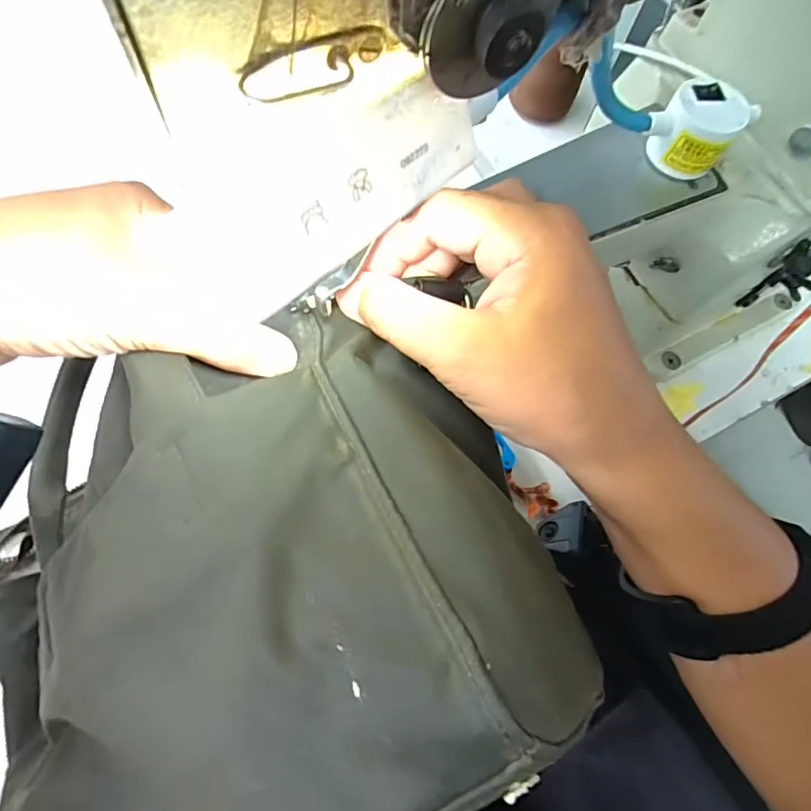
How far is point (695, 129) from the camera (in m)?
0.245
